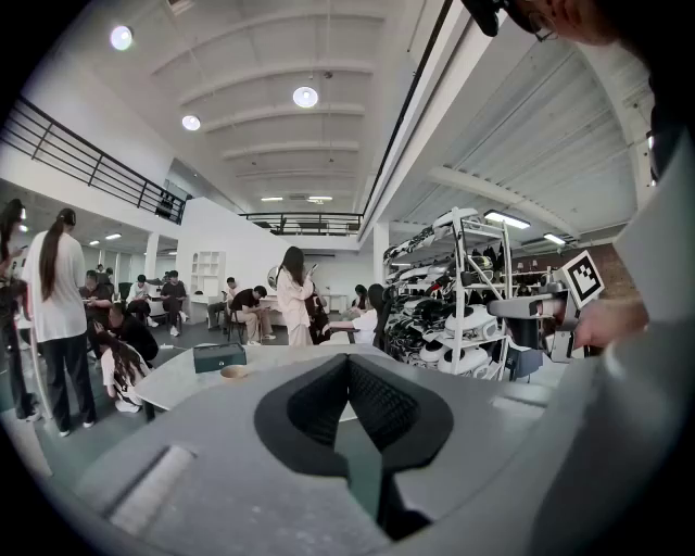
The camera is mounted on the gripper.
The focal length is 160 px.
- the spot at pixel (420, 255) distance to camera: 2.3 m
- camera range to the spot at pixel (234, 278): 3.6 m
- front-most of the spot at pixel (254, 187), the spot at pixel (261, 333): The spot at pixel (261, 333)
